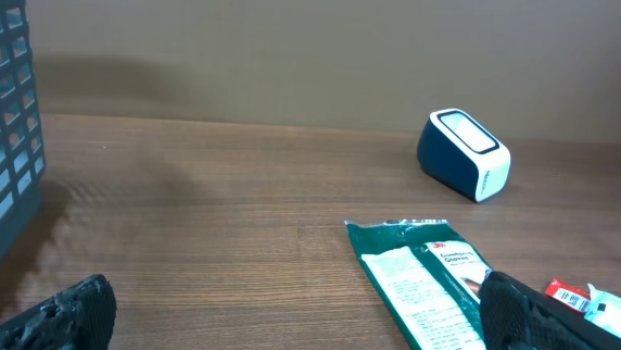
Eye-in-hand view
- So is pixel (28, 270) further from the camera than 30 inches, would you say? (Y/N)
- N
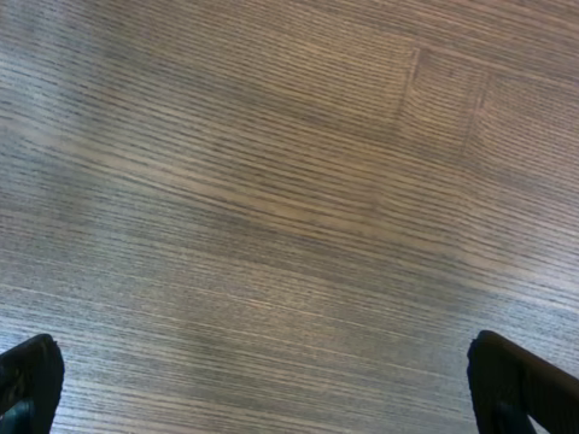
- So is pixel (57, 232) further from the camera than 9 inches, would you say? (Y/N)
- N
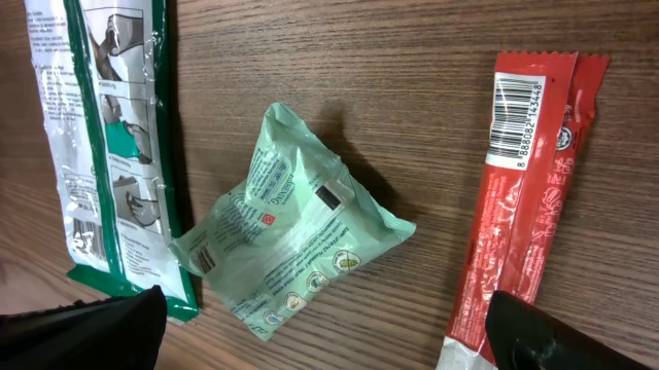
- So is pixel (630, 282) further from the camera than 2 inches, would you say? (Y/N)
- Y
